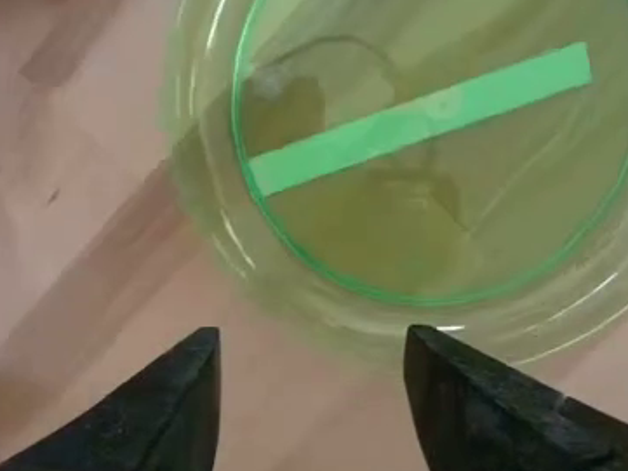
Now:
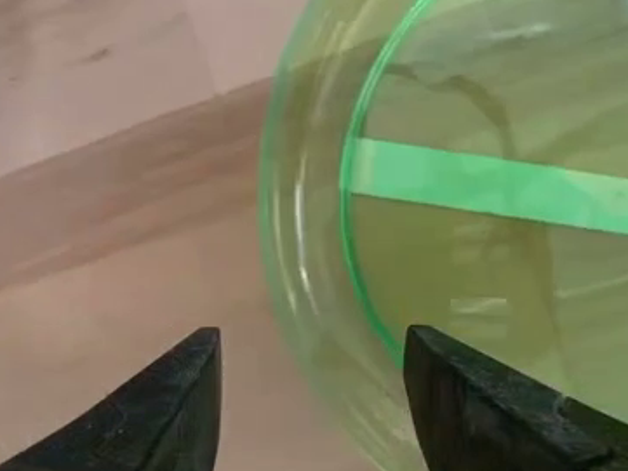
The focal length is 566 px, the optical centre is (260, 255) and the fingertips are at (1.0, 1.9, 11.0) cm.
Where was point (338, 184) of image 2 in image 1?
[251, 196]
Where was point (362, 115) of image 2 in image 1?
[242, 142]
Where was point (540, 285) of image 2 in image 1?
[431, 189]
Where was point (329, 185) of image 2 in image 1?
[244, 200]
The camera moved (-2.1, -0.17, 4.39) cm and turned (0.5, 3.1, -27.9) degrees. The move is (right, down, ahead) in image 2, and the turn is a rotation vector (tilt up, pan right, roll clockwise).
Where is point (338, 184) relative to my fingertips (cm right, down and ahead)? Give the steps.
Match in image 1: (251, 196)
Lens distortion: small
Without the rotation = (251, 196) rotated by (-0.5, -3.1, 27.9) degrees = (249, 196)
Parallax in x = 249 - 338 = -89 px
Pixels from centre = 249 - 260 = -11 px
Depth = (focal length × move right - pixels from centre × move ahead) / parallax = (566 × (-2.1) - (-11) × 4.39) / (-89) = (-1188.6 - (-48.29)) / (-89) = -1140.31 / (-89) = 12.8 cm
Right of the camera = (x - centre x) × depth / focal length = (338 - 260) × 12.8 / 566 = 1.8 cm
Down from the camera = (y - centre y) × depth / focal length = (184 - 255) × 12.8 / 566 = -1.6 cm
Offset = (right, down, depth) - fingertips = (1.8, -1.6, 12.8) - (1.0, 1.9, 11.0) = (0.8, -3.5, 1.8) cm
Between the fingers? no
